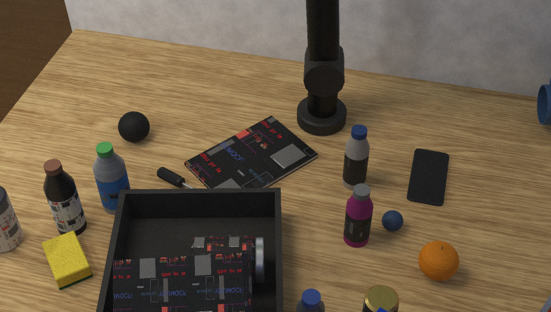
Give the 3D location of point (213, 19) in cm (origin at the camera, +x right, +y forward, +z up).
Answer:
(-14.9, 167.8, 32.8)

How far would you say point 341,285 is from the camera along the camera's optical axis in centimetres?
123.8

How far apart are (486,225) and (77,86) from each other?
967 millimetres

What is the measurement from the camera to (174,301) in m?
1.075

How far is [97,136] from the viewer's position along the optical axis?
1515mm

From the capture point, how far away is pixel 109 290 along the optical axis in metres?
1.160

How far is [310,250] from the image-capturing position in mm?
1293

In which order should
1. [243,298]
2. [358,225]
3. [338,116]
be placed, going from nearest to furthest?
1. [243,298]
2. [358,225]
3. [338,116]

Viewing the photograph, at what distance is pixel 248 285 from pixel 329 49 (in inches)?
20.50

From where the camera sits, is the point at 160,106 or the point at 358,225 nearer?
the point at 358,225

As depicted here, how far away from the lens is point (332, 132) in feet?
4.940

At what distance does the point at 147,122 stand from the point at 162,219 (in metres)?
0.240

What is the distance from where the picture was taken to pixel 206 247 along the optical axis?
1188 mm

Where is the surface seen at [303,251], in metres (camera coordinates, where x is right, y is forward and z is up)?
(0.052, 1.292, -0.176)

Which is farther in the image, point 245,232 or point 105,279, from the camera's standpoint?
point 245,232

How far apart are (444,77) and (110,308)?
92.6 cm

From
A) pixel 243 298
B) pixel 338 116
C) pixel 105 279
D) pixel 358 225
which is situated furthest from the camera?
pixel 338 116

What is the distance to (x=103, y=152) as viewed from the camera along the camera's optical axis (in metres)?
1.258

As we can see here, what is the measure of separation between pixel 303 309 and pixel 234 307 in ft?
0.382

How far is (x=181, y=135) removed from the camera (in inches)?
59.67

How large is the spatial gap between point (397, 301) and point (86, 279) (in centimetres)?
55.7

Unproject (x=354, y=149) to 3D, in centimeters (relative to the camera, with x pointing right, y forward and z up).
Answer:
(15.0, 132.5, 1.2)

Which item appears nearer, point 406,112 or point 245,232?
point 245,232
